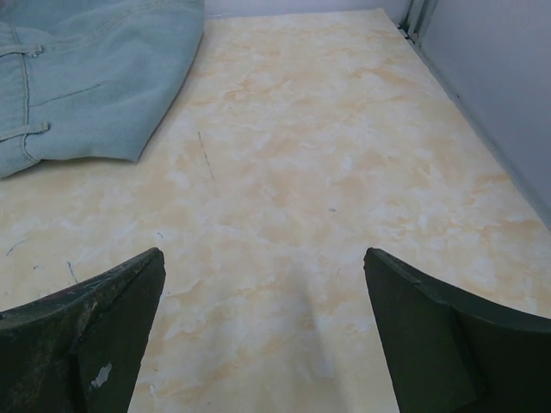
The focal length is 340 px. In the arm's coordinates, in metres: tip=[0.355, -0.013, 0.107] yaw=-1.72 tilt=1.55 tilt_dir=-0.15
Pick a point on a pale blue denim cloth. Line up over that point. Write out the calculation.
Pale blue denim cloth: pixel (95, 69)
Going straight down, the gripper lands at: (268, 328)
Gap right in the picture ≈ -0.178 m
Gap up in the picture ≈ 0.250 m
Picture right, in the arm's axes = (cos(yaw), sin(yaw)) = (cos(-1.72), sin(-1.72)) = (-0.149, -0.989)
Picture up, in the arm's axes = (-sin(yaw), cos(yaw)) = (0.989, -0.149)
Move = gap right × picture right + gap up × picture up = -0.178 × (-0.149, -0.989) + 0.250 × (0.989, -0.149) = (0.274, 0.139) m
Target = tip + move = (0.355, -0.013) + (0.274, 0.139) = (0.629, 0.126) m
Length of the move = √(0.274² + 0.139²) = 0.307 m
Lined up before the move (within 0.02 m)? 0.307 ≥ 0.02, so no
